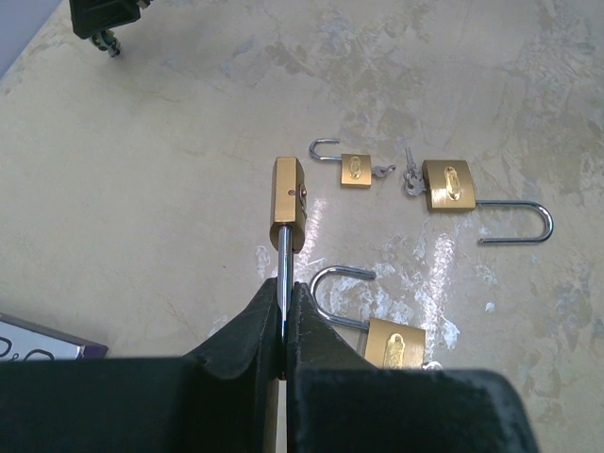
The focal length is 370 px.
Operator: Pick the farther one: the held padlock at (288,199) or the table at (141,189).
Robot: Probably the table.
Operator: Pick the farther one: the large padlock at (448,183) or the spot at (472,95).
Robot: Probably the spot at (472,95).
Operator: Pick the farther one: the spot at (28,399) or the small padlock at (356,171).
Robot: Probably the small padlock at (356,171).
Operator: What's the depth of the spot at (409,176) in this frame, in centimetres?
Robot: That's 39.1 cm.
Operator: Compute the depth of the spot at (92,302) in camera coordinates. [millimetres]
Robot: I'd estimate 340 mm.
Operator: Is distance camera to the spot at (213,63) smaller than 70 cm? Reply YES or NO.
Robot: YES.
